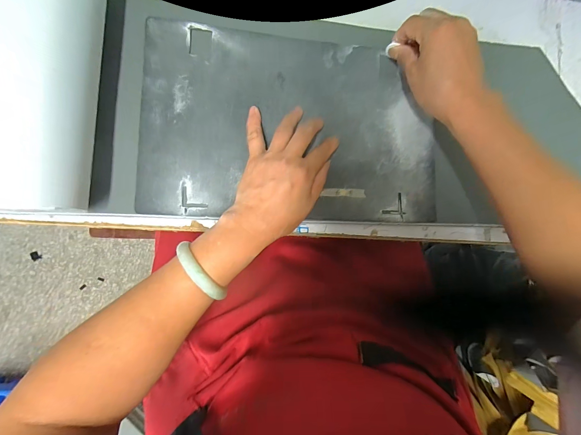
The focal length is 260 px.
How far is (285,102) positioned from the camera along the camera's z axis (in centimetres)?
31.5

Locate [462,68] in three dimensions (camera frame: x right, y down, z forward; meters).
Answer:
(0.168, -0.146, 0.253)

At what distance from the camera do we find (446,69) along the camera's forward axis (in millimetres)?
260

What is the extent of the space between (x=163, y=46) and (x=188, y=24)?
0.041 m

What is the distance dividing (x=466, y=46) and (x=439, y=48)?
0.075 ft

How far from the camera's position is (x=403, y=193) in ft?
1.056

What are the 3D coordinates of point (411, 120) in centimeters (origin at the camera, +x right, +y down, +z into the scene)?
(15.4, -12.4, 33.0)

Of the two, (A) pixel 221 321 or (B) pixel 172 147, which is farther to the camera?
(A) pixel 221 321

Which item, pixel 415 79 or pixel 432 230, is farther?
pixel 432 230

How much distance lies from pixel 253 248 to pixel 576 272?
291mm

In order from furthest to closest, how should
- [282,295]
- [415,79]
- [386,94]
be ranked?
[282,295], [386,94], [415,79]

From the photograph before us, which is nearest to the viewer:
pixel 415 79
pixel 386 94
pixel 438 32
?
pixel 438 32

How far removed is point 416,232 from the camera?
352mm

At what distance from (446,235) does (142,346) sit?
0.371m

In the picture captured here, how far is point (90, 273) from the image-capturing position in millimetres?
965

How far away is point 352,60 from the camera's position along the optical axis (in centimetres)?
32.8

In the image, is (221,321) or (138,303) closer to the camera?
(138,303)

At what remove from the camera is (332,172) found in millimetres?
311

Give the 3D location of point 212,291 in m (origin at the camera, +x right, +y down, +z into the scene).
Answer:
(-0.073, 0.070, 0.242)

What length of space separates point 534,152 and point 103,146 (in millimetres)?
432

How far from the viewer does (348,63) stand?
328 millimetres

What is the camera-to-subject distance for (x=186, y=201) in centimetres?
28.8

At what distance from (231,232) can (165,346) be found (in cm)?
11.5
